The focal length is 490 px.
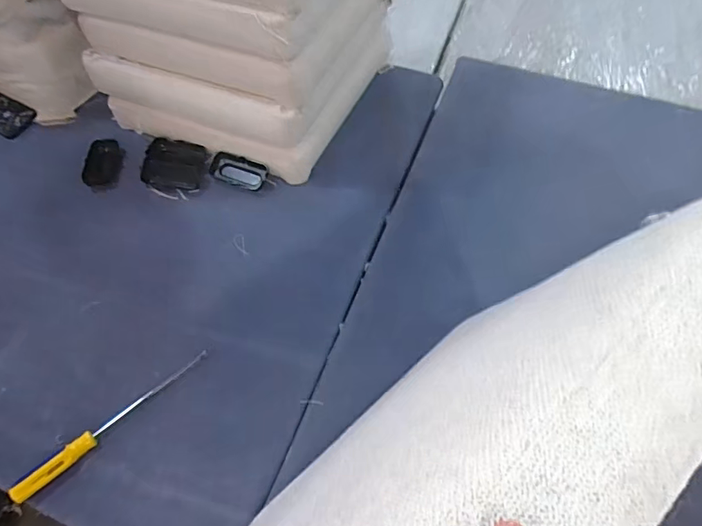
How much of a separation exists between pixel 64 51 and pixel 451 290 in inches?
36.81

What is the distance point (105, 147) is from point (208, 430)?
0.62 metres

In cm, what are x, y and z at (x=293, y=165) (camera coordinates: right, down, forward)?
(-10.8, -17.9, 89.0)

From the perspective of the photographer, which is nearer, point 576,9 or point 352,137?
point 352,137

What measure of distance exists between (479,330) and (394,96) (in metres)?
0.64

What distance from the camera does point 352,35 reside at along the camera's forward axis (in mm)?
905

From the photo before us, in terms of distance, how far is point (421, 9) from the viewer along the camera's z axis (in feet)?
5.02

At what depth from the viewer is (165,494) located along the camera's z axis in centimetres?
64.3

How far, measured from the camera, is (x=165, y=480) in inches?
25.70

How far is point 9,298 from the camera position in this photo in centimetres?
79.7

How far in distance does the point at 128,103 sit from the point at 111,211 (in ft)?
0.76

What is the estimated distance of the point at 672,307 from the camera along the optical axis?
28.4cm

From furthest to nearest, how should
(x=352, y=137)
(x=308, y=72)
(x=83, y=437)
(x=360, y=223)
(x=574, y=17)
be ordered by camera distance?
(x=574, y=17), (x=352, y=137), (x=360, y=223), (x=308, y=72), (x=83, y=437)

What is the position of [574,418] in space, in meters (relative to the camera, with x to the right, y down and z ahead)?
(0.108, 0.075, 0.247)

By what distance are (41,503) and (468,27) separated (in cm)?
148.7

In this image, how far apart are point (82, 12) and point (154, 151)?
0.864ft

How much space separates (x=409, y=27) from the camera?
4.843 ft

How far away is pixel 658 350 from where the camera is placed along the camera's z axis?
269mm

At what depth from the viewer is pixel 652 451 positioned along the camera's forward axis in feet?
0.81

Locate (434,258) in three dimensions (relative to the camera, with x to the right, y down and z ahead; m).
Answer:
(0.135, -0.007, 0.813)

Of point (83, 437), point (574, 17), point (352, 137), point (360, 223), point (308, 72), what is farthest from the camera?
point (574, 17)

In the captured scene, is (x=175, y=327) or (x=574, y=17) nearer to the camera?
(x=175, y=327)

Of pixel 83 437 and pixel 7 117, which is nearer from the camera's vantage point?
pixel 83 437
